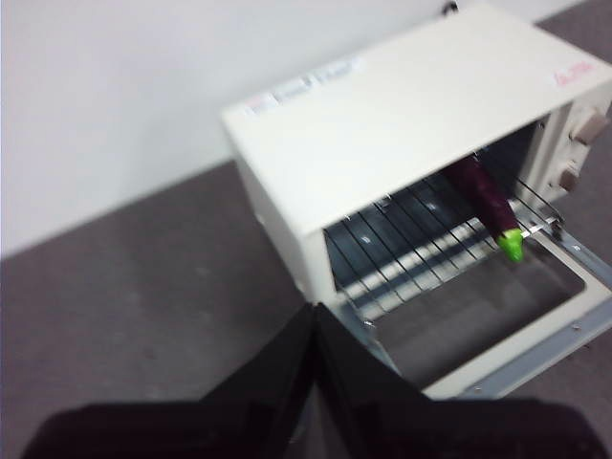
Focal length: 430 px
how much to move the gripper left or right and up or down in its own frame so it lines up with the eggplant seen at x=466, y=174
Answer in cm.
right 16.8 cm and down 4.0 cm
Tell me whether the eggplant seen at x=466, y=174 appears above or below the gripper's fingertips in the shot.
above
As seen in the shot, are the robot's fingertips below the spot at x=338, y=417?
no
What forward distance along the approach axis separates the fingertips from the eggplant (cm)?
36.9 cm
